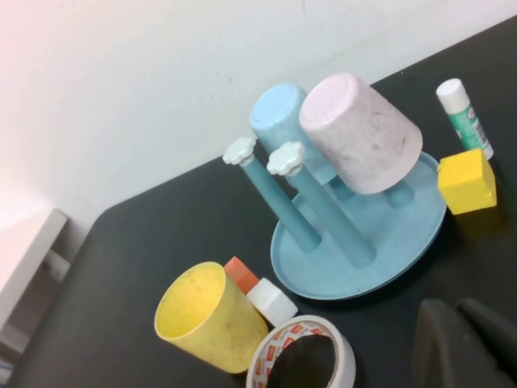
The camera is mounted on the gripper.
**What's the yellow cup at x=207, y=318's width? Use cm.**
6.3 centimeters.

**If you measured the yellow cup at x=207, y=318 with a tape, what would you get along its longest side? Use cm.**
8.9 centimeters.

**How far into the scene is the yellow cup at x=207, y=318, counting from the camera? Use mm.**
364 millimeters.

